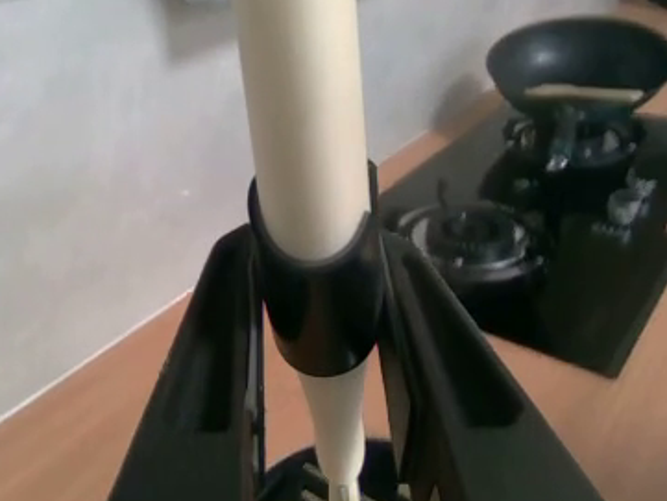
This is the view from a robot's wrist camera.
Q: What's the distance between the spot at pixel (x=80, y=474) and the spot at pixel (x=72, y=335)? Answer in cm.
A: The distance is about 20.1 cm.
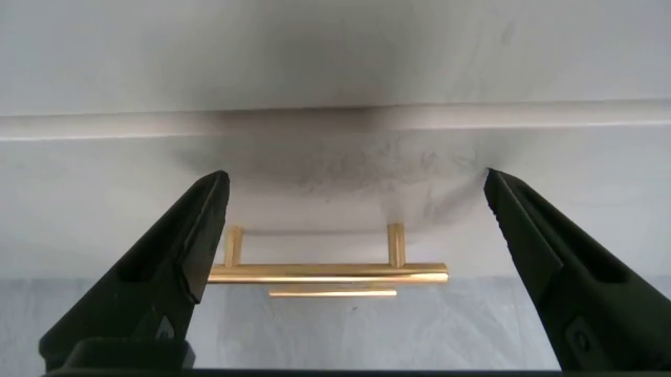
Q: What's the distance between the spot at pixel (x=485, y=318) and the spot at pixel (x=518, y=356)? Answer in cm.
A: The distance is about 7.3 cm.
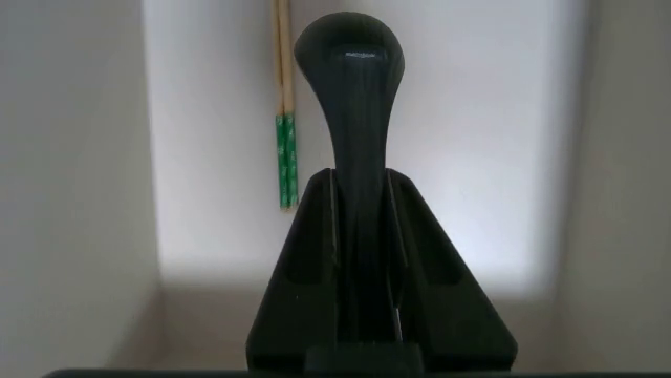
Q: What's the distance between the spot at pixel (x=126, y=326) and the spot at pixel (x=570, y=306)? Answer in cm.
A: The distance is about 32.9 cm.
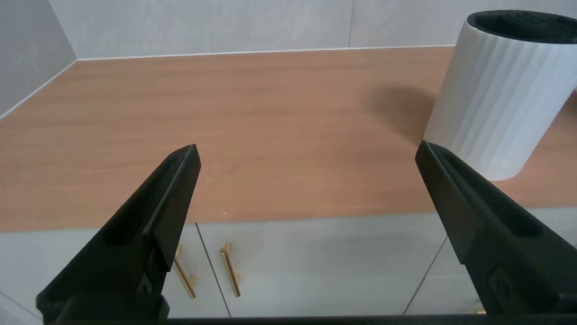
Q: What's the distance between the spot at pixel (x=291, y=280) and the spot at pixel (x=302, y=243)? Answer in cm.
A: The distance is about 13.6 cm.
